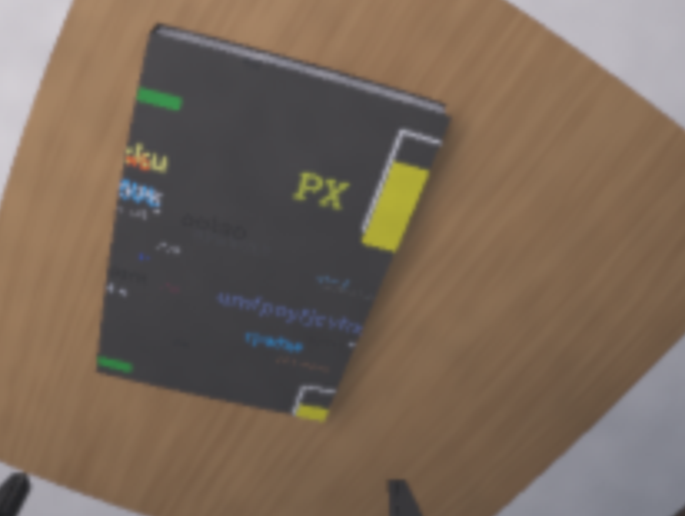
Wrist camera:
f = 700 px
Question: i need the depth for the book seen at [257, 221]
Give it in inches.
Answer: 14.4 in

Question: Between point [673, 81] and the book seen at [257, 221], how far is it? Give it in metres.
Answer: 0.238 m

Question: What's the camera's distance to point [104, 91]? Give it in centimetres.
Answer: 34.0 cm

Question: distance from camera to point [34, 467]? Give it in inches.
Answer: 19.8 in

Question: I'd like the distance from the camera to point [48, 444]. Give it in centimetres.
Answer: 48.7 cm

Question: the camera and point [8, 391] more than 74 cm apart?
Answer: no

